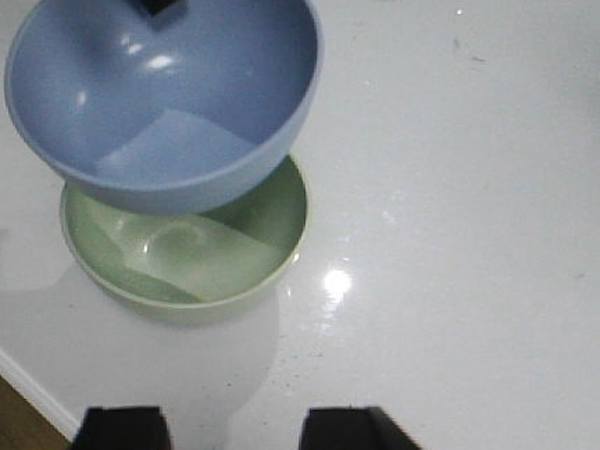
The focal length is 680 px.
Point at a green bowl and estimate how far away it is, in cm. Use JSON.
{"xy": [196, 257], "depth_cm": 40.5}
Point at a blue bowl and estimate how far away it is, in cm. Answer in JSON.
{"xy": [161, 84], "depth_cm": 35.1}
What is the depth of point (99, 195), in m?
0.284
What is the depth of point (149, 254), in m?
0.403
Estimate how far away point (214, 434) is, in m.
0.357
